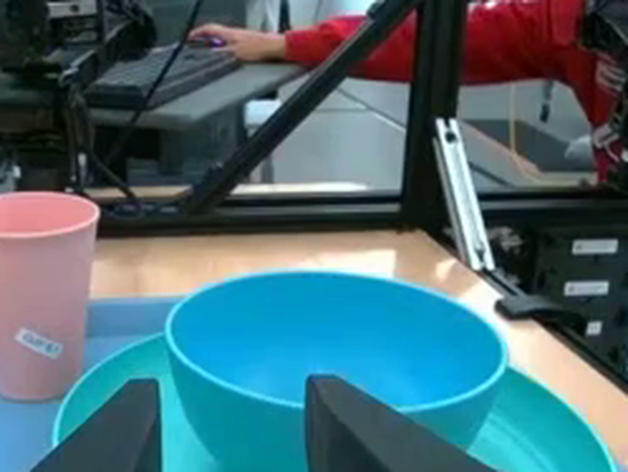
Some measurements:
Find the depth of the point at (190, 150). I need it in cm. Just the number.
104.3
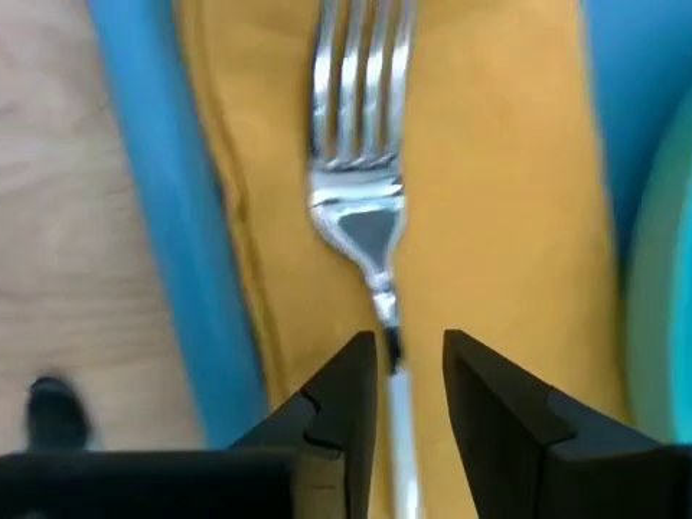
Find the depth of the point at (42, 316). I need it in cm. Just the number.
10.3
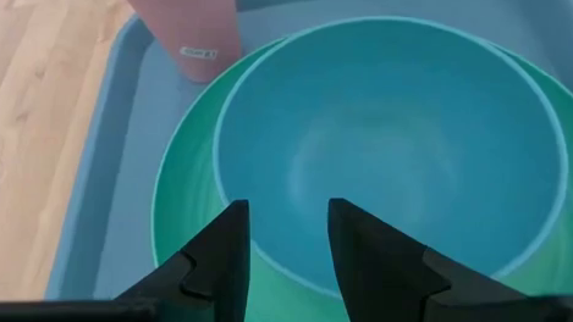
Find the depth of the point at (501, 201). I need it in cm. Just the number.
19.2
